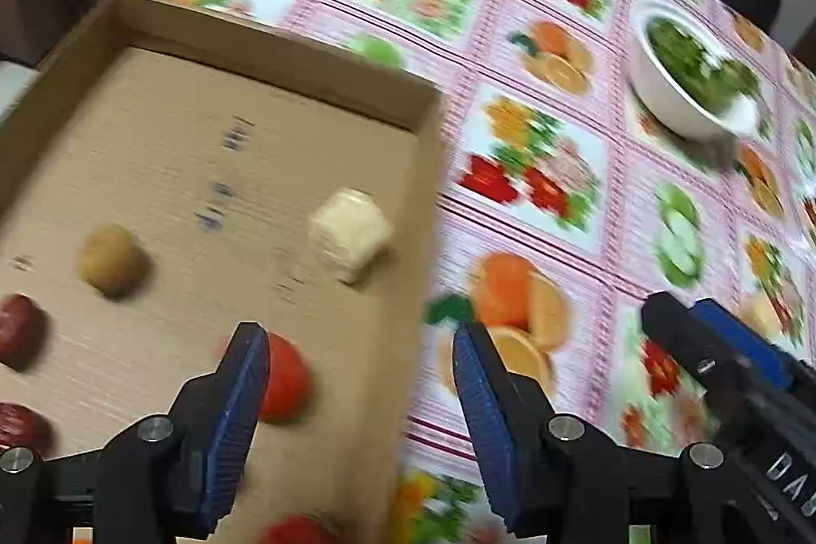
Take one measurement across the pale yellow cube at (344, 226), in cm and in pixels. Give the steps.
Real size: about 3.5 cm
Endpoints: (324, 203), (375, 262)
Size in the image = sqrt((375 - 324)^2 + (262 - 203)^2) = 78 px
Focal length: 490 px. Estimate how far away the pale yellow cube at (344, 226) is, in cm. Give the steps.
Depth = focal length * real size / size in the image = 490 * 3.5 / 78 = 22.0 cm
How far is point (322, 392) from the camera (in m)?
0.20
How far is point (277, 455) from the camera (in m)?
0.18
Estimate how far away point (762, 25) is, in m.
1.10
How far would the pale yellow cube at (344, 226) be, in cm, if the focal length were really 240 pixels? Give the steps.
Depth = focal length * real size / size in the image = 240 * 3.5 / 78 = 10.8 cm
